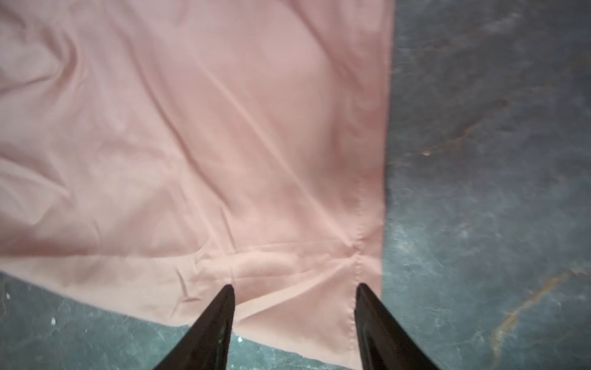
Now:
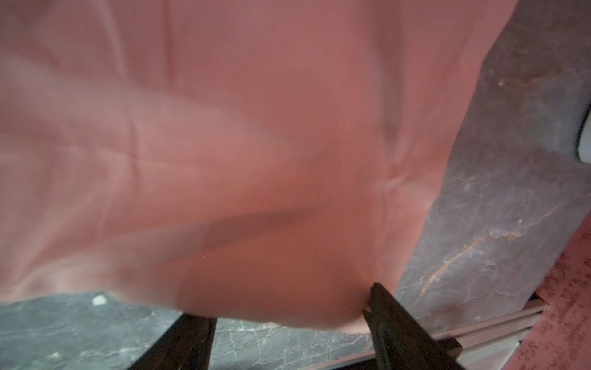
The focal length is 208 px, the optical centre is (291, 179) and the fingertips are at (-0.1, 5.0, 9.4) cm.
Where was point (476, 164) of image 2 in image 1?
[456, 213]
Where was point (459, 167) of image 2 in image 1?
[435, 222]
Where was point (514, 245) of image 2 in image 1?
out of view
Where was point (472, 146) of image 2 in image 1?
[437, 202]
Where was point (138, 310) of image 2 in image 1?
[254, 346]
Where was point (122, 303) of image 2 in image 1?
[247, 341]
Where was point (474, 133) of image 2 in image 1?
[429, 194]
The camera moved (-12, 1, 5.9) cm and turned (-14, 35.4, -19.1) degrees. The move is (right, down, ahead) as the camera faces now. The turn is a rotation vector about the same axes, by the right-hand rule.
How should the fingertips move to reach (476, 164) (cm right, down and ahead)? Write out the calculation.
Same point in image 1: (456, 213)
Lens distortion: small
With the camera's turn undone = (456, 213) rotated by (14, -35.4, 19.1) degrees = (294, 181)
Parallax in x = 294 - 476 = -182 px
Pixels from centre = 294 - 291 = 3 px
Depth = (focal length * move right - pixels from centre * move ahead) / parallax = (208 * (-12) - 3 * 5.9) / (-182) = (-2496 - 17.7) / (-182) = -2513.7 / (-182) = 13.8 cm
Right of the camera = (x - centre x) * depth / focal length = (476 - 291) * 13.8 / 208 = 12.3 cm
Down from the camera = (y - centre y) * depth / focal length = (164 - 179) * 13.8 / 208 = -1.0 cm
From the fingertips = (right, down, depth) - fingertips = (12.3, -1.0, 13.8) - (-0.1, 5.0, 9.4) = (12.4, -6.0, 4.4) cm
Would the fingertips close on that exact spot? no
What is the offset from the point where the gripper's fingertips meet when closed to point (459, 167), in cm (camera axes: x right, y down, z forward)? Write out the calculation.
Same point in image 1: (435, 222)
Lens distortion: small
With the camera's turn undone = (435, 222) rotated by (14, -35.4, 19.1) degrees = (279, 184)
Parallax in x = 279 - 459 = -180 px
Pixels from centre = 279 - 291 = -12 px
Depth = (focal length * move right - pixels from centre * move ahead) / parallax = (208 * (-12) - (-12) * 5.9) / (-180) = (-2496 - (-70.8)) / (-180) = -2425.2 / (-180) = 13.5 cm
Right of the camera = (x - centre x) * depth / focal length = (459 - 291) * 13.5 / 208 = 10.9 cm
Down from the camera = (y - centre y) * depth / focal length = (167 - 179) * 13.5 / 208 = -0.8 cm
From the fingertips = (right, down, depth) - fingertips = (10.9, -0.8, 13.5) - (-0.1, 5.0, 9.4) = (11.0, -5.8, 4.1) cm
Would the fingertips close on that exact spot? no
